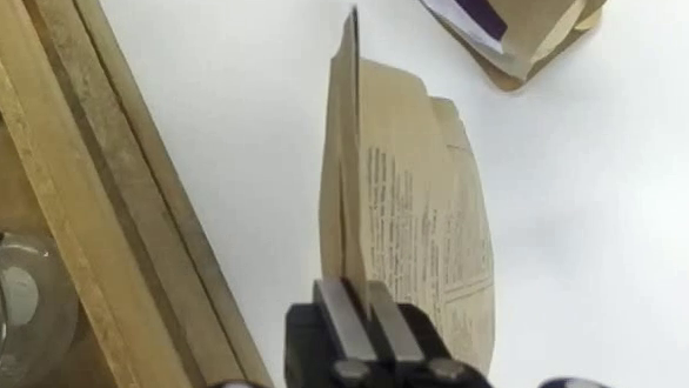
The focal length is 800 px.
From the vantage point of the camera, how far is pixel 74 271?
0.971 feet

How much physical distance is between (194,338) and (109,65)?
0.518 ft

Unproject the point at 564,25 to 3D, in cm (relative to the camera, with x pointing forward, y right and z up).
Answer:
(29.7, 7.3, 5.7)

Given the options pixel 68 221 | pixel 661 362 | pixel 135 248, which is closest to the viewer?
pixel 68 221

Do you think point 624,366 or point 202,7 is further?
point 202,7

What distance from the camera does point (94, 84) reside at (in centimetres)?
38.5

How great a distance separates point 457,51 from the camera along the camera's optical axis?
41.3cm

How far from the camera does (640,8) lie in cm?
40.0

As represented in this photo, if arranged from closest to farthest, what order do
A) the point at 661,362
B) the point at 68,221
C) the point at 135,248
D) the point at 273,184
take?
the point at 68,221, the point at 135,248, the point at 661,362, the point at 273,184

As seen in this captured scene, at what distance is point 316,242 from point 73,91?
14.6cm

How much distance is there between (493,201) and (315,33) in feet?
0.405

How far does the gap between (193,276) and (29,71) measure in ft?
0.417

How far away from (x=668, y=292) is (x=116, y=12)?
1.028 feet

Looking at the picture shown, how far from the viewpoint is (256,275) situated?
427 mm

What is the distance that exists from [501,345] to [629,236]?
75mm

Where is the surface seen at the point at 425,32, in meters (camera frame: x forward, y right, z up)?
(0.416, 0.037, 0.079)

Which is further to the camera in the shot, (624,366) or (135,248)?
(624,366)

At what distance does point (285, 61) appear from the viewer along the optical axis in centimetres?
42.8

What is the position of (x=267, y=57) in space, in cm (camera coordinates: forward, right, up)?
(43.0, -4.2, 7.2)

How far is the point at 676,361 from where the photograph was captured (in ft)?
1.282

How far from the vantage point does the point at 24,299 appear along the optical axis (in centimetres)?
38.6

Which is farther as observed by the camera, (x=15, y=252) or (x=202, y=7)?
(x=202, y=7)

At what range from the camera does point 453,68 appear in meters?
0.413
